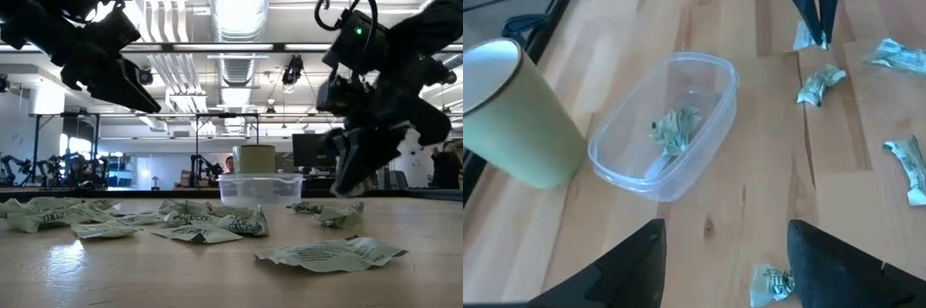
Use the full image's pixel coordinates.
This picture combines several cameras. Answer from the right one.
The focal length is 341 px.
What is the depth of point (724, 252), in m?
0.256
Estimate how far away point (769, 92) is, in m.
0.332
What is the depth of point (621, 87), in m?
0.403
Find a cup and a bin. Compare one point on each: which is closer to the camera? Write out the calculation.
Cup: pixel (495, 115), depth ≈ 25.8 cm
Bin: pixel (672, 99), depth ≈ 35.9 cm
Comparison: 25.8 < 35.9
Closer to the camera: cup
